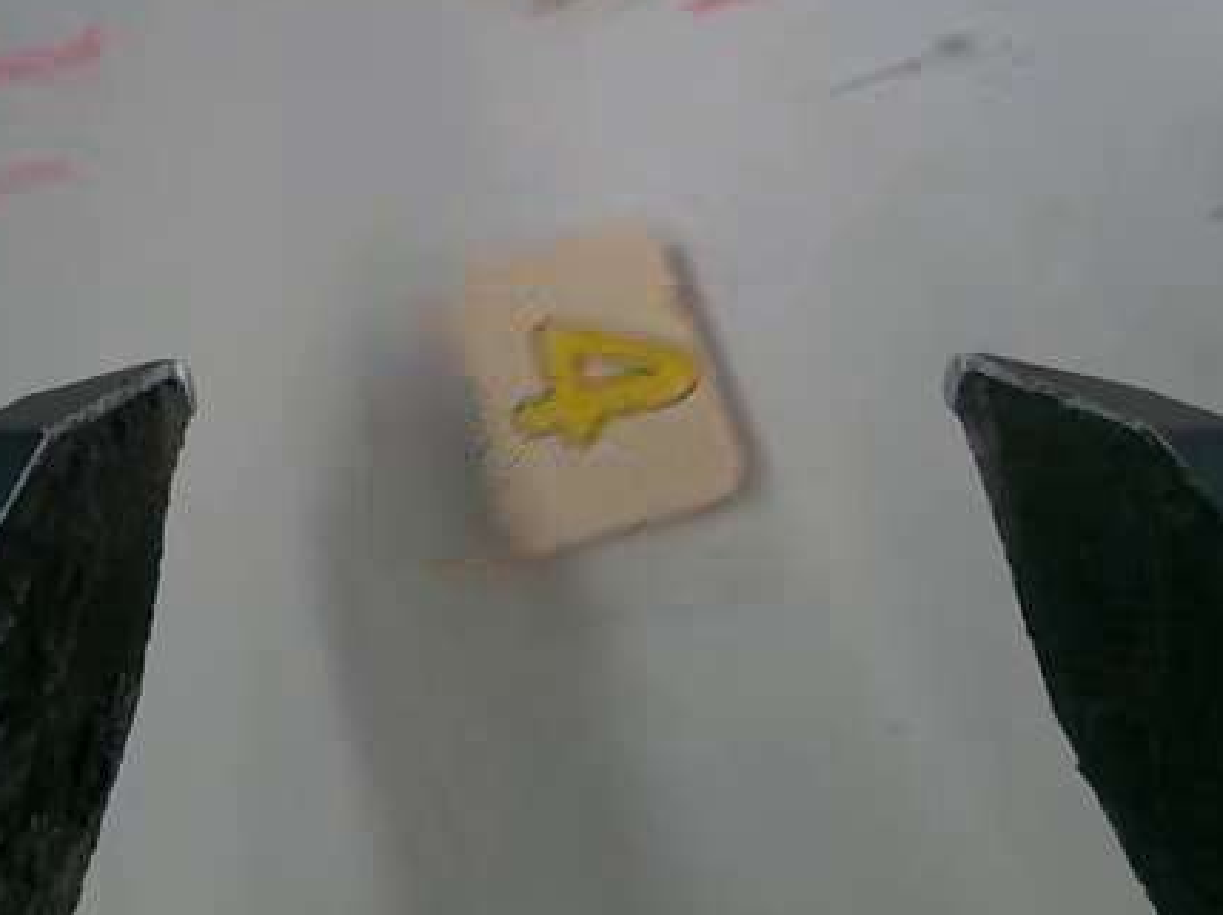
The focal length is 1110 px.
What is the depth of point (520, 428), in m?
0.12
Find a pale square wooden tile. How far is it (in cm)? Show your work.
Pixel: (588, 366)
Endpoints: (480, 424), (708, 350)
Span in the image = sqrt((708 - 480)**2 + (424 - 350)**2) = 240 px
Actual span ~ 2.8 cm
Depth = focal length * actual span / span in the image = 1110 * 2.8 / 240 = 12.9 cm
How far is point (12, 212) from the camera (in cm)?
14.5
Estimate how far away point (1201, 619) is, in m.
0.07
